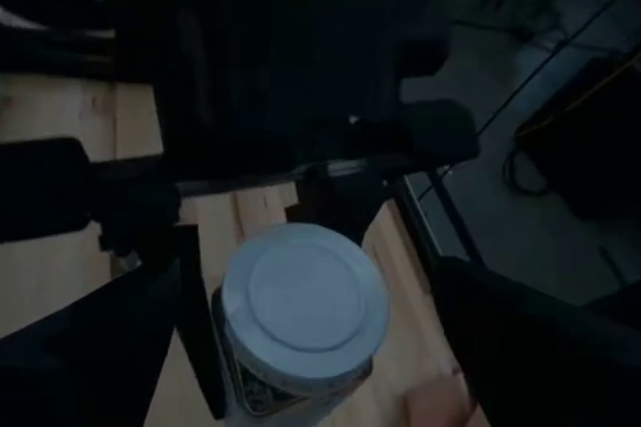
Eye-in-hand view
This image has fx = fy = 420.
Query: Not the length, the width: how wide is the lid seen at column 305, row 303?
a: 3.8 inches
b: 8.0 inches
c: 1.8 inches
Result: c
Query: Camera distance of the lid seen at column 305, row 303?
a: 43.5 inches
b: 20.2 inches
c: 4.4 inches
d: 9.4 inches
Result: c
